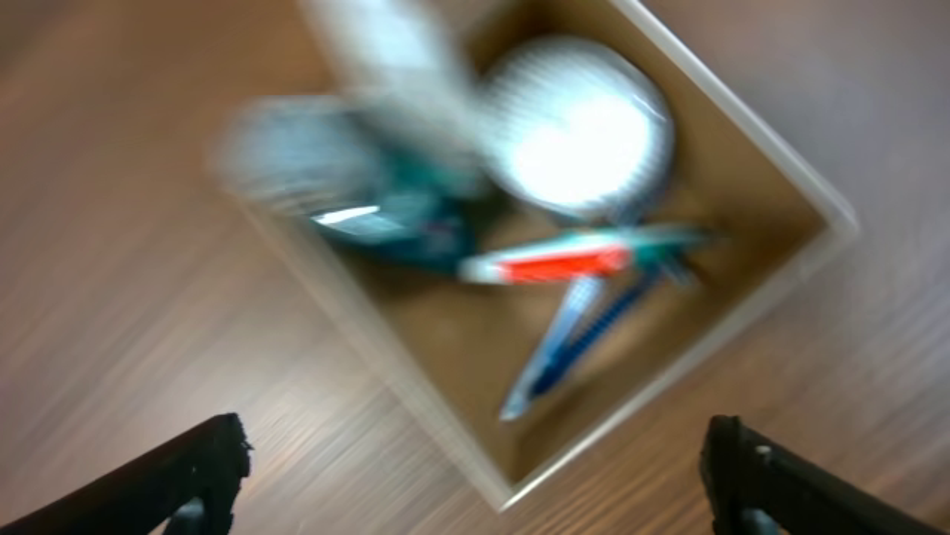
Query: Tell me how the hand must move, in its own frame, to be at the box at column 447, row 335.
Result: Left by 1.7 cm; down by 9.7 cm; forward by 18.1 cm.
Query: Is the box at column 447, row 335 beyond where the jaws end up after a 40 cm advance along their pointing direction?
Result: No.
